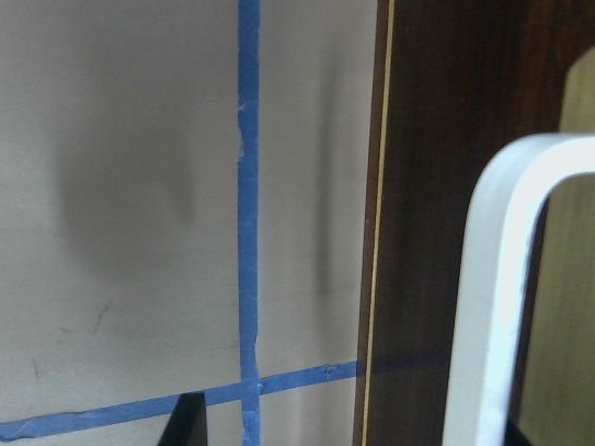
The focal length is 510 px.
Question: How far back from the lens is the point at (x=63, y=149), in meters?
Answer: about 0.215 meters

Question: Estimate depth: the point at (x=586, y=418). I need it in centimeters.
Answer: about 13.4 centimeters

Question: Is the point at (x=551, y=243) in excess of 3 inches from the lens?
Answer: yes

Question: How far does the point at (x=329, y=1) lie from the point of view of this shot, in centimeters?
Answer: about 24.2 centimeters

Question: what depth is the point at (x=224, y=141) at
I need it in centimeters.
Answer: about 23.9 centimeters

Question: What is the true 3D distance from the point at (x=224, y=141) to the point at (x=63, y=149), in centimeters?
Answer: about 7.0 centimeters

